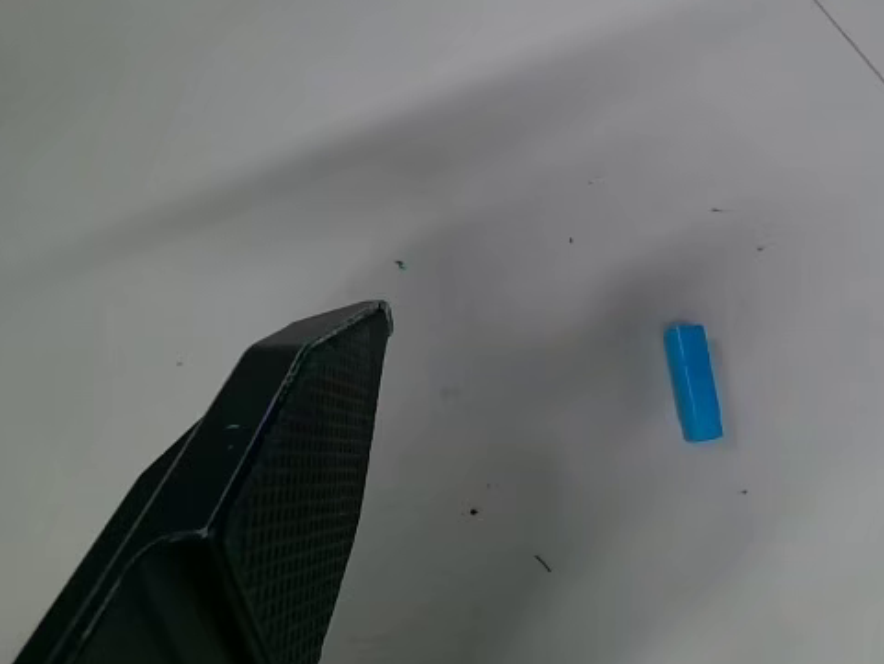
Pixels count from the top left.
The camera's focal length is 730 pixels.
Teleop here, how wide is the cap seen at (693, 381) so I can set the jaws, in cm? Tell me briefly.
Width-wise, the cap seen at (693, 381) comes in at 1.2 centimeters.
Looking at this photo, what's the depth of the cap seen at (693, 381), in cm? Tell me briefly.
The depth of the cap seen at (693, 381) is 18.9 centimeters.
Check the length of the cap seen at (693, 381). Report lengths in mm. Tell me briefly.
The longest measurement of the cap seen at (693, 381) is around 32 millimeters.
